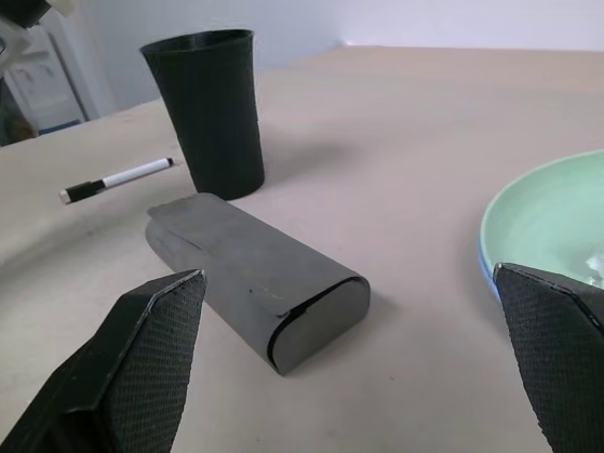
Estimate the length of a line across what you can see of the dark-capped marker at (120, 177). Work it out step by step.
Physical size ≈ 10.9 cm
Endpoints: (62, 199), (172, 159)
Apparent size = √((172 - 62)² + (199 - 159)²) = 117 px
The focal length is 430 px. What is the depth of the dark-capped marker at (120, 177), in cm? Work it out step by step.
Depth = focal length × physical size / apparent size = 430 × 10.9 / 117 = 40.1 cm
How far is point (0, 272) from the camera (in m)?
0.318
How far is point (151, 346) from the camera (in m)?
0.071
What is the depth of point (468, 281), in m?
0.226
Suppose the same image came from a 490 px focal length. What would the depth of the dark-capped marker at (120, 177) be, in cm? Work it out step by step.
Depth = focal length × physical size / apparent size = 490 × 10.9 / 117 = 45.6 cm
